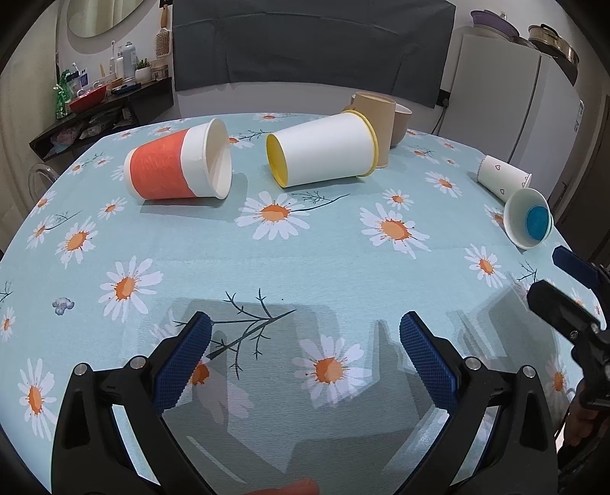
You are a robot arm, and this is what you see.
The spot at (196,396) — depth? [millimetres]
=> About 93 mm
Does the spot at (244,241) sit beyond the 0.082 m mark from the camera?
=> Yes
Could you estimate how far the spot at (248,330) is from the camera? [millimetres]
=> About 123 mm
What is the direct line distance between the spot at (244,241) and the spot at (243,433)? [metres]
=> About 0.13 m
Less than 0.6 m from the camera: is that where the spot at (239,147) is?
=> Yes
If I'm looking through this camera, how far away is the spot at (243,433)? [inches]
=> About 3 in
